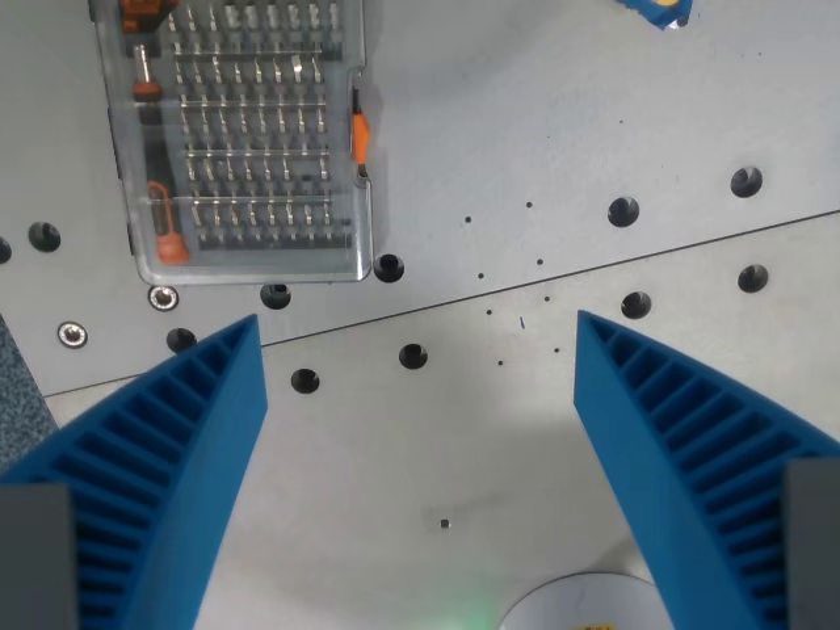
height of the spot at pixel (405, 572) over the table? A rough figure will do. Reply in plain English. It's 0mm up.
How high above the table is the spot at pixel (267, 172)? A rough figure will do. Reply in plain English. Its height is 16mm.
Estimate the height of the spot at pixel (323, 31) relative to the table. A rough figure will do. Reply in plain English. Its height is 15mm.
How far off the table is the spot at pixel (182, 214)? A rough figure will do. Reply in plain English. It's 15mm up.
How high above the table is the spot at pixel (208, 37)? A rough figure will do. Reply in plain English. It's 17mm up.
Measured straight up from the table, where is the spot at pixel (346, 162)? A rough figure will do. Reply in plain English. Its height is 15mm.
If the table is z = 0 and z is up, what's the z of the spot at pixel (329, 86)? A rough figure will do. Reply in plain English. It's 15mm up.
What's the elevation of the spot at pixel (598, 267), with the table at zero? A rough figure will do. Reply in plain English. Its height is 0mm.
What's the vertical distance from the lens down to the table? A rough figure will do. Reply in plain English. The camera is at 442mm.
